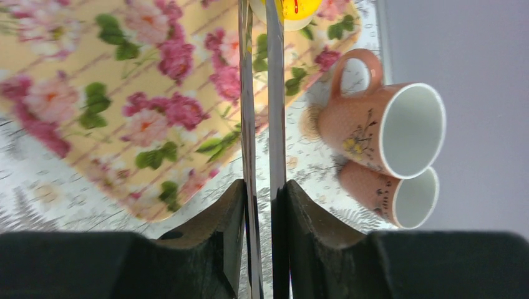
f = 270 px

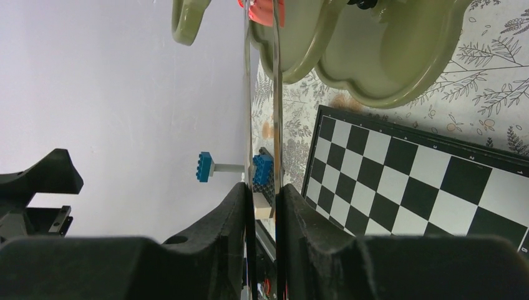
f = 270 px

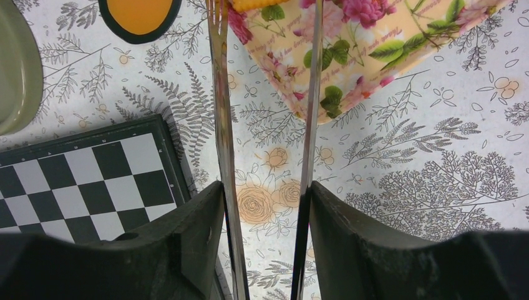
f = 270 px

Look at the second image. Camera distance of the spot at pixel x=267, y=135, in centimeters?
67.8 cm
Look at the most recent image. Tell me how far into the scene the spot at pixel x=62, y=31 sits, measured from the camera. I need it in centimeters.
25.7 cm
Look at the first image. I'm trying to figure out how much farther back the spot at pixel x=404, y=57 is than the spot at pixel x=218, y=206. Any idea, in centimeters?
27.4 cm
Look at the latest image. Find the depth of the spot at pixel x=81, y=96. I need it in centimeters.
27.4 cm
